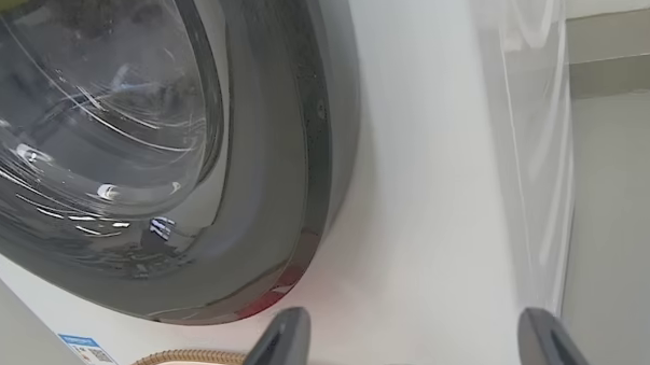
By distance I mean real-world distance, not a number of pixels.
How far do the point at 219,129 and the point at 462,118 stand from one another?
0.14 meters

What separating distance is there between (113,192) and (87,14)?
138 mm

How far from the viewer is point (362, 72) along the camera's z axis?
0.28 m

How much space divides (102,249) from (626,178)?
682 millimetres

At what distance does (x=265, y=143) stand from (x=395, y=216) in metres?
0.10

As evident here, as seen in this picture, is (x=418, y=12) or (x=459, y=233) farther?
(x=459, y=233)

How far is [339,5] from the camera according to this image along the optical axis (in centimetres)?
25.7

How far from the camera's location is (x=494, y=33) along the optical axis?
0.28 metres

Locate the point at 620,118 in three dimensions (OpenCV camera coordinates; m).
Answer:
(0.510, -0.113, 0.864)

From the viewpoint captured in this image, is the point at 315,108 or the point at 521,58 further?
the point at 521,58

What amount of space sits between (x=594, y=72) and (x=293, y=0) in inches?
31.54

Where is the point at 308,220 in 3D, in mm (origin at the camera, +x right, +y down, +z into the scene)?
(-9, 22, 311)

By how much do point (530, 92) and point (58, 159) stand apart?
383mm

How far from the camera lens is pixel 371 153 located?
31.0 cm

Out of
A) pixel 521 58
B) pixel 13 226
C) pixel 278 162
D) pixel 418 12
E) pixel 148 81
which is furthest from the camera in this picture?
pixel 13 226

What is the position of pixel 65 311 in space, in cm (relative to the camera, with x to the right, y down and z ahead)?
(-28.2, 14.3, 60.1)

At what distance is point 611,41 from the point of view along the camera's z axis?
0.89m

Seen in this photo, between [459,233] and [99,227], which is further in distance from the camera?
[99,227]

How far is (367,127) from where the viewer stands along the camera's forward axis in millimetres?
302

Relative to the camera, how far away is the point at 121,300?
0.45 metres

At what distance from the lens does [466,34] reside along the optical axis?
0.25 m

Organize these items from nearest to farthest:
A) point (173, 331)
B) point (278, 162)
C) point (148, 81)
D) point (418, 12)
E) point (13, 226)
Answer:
point (418, 12), point (278, 162), point (148, 81), point (13, 226), point (173, 331)

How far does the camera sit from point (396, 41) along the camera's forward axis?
0.27 meters
